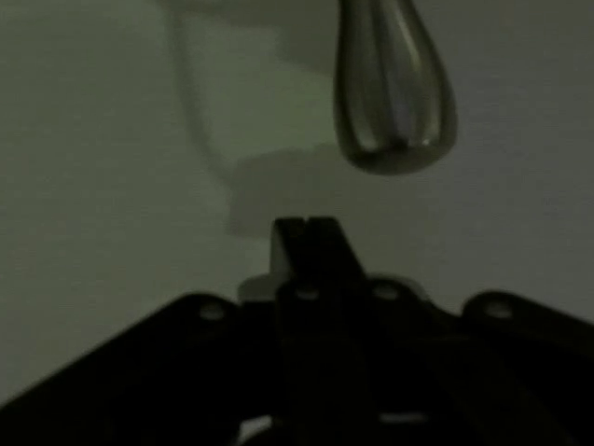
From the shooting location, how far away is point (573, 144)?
0.296 m

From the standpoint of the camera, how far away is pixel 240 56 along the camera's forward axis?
30.2 centimetres

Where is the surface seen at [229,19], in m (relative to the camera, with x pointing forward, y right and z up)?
(0.301, -0.030, 0.091)

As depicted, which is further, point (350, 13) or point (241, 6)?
point (241, 6)

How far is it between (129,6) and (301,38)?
80 mm

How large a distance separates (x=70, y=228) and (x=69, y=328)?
0.046 metres

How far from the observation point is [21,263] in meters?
0.305

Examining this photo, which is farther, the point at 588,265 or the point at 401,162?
the point at 588,265

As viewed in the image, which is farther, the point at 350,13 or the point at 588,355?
the point at 350,13

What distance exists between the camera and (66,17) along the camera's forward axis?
30.2 cm

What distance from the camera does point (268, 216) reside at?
0.301 meters

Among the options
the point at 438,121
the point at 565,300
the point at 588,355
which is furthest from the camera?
the point at 565,300

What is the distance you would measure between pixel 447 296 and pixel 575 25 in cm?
12.2

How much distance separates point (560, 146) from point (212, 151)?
0.470ft

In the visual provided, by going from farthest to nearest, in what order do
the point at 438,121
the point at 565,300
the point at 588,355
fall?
the point at 565,300, the point at 438,121, the point at 588,355

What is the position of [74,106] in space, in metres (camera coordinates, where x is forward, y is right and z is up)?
(0.304, -0.103, 0.054)

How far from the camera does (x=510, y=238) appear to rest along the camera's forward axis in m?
0.293

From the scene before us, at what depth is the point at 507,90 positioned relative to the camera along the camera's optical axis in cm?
29.7

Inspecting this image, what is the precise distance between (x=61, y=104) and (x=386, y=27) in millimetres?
190

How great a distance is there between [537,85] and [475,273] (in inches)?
3.21

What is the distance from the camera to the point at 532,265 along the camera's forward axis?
291mm

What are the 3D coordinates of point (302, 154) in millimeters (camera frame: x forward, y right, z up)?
(301, 2, 30)

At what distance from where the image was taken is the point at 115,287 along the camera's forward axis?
30.3 centimetres
